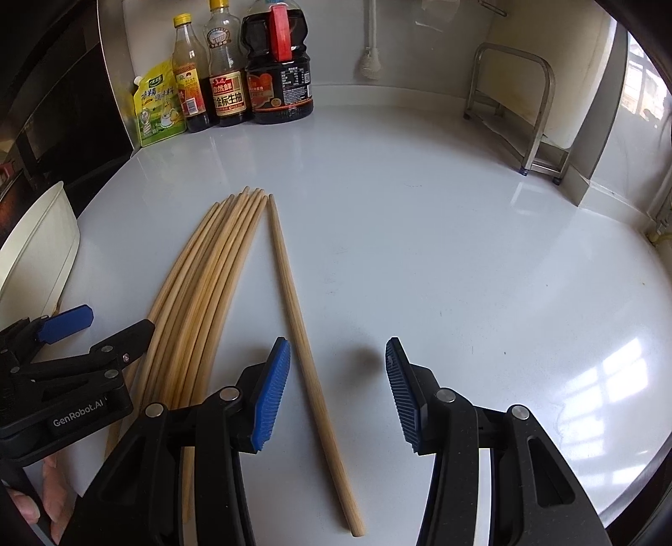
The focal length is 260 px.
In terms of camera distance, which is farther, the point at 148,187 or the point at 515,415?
the point at 148,187

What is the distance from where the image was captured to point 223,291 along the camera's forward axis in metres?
0.151

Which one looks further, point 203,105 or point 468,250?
point 203,105

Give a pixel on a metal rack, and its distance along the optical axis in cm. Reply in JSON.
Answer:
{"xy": [516, 109], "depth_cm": 23.0}

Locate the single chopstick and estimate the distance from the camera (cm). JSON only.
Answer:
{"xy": [303, 335], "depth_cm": 13.7}

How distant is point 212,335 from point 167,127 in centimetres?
48.9

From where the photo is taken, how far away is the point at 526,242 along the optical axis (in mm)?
179

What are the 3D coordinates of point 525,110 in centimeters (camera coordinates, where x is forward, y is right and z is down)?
(21.0, 24.8, -23.3)

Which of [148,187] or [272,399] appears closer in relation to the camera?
[272,399]

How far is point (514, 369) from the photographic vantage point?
12.0 cm

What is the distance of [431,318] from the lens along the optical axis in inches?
5.62

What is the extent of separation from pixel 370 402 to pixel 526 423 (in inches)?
3.01

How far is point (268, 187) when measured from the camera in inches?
8.80

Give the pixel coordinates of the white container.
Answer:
(38, 252)

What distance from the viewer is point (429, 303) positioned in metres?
0.149

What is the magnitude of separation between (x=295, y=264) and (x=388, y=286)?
0.061 m

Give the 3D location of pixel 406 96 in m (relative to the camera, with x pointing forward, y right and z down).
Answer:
(0.361, 0.125, -0.344)

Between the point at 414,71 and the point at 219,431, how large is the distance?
1.717 feet

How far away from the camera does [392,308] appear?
0.147m

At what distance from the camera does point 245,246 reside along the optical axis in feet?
0.573
